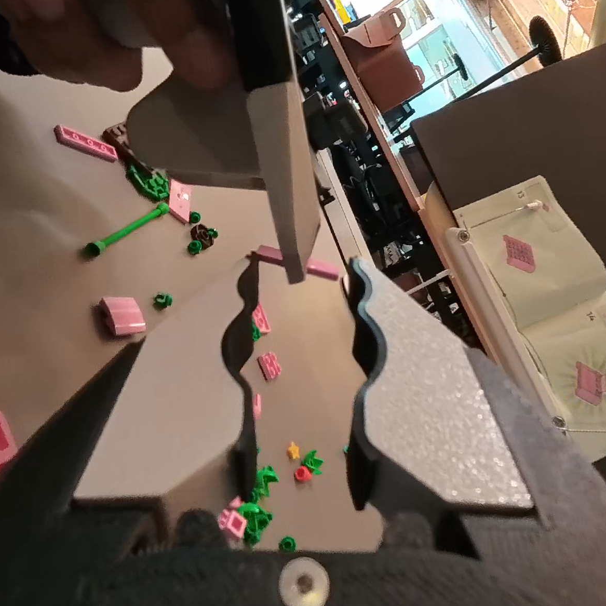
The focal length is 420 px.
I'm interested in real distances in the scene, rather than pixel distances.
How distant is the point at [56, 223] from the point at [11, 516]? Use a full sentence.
The vector from the point at [11, 516] to the point at [56, 223] has a length of 14.5 cm.
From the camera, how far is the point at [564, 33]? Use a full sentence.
The depth of the point at [564, 33] is 453.3 cm.
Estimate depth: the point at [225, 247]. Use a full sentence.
The distance from the camera to the point at [225, 247] comes out to 29.0 cm.
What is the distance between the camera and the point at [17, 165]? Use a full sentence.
The point at [17, 165] appears at a camera distance of 17.1 cm.
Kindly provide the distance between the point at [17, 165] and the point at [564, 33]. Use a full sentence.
The direct distance between the point at [17, 165] and the point at [564, 33] works out to 602.7 cm.
